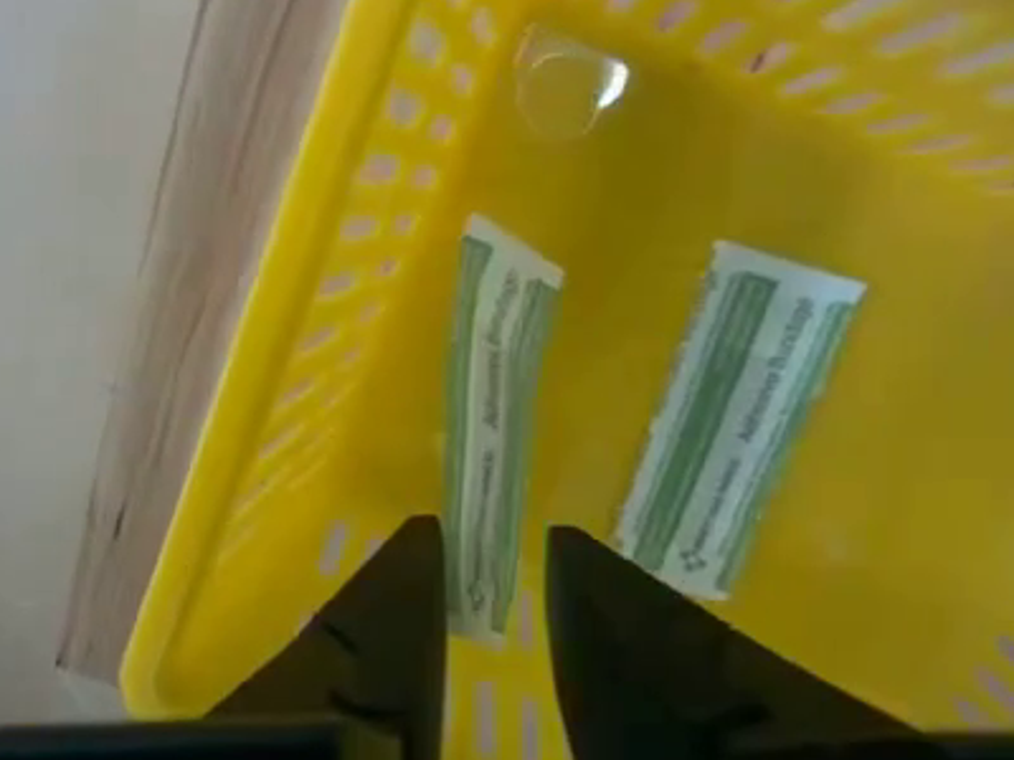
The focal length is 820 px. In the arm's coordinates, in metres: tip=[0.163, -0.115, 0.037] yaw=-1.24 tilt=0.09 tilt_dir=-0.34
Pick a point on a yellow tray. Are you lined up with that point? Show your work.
Yellow tray: pixel (931, 120)
Spot straight below the gripper: (478, 476)
Gap right in the image ≈ 0.057 m
Gap up in the image ≈ 0.055 m
Image right, in the arm's axes = (cos(yaw), sin(yaw)) = (cos(-1.24), sin(-1.24)) = (0.325, -0.946)
Image up, in the arm's axes = (-sin(yaw), cos(yaw)) = (0.946, 0.325)
Move = gap right × image right + gap up × image up = 0.057 × (0.325, -0.946) + 0.055 × (0.946, 0.325) = (0.071, -0.036) m
Goal = tip + move = (0.163, -0.115) + (0.071, -0.036) = (0.234, -0.151) m
Distance to move = √(0.071² + (-0.036)²) = 0.080 m
Lined up (within 0.02 m)? 0.080 ≥ 0.02, so no
